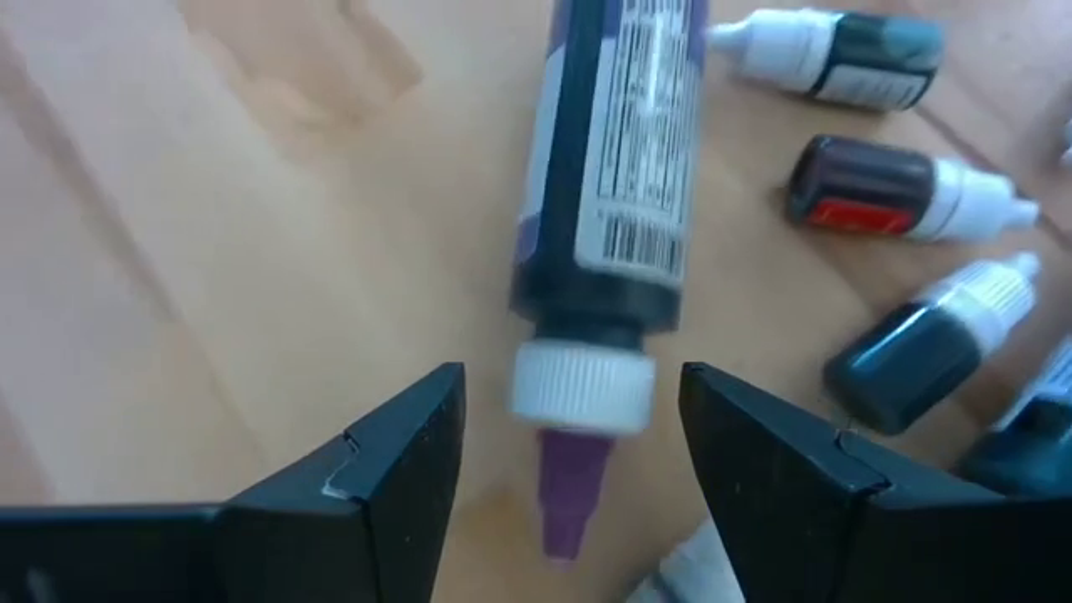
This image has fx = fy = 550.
From one end to the other, the white cap @ (x=582, y=384) is roughly 26 mm.
For the white cap @ (x=582, y=384), the width is 15 mm.
The real width of the dark bottle @ (x=901, y=367) is roughly 17 mm.
The camera's distance to the white cap @ (x=582, y=384) comes out to 97 mm.
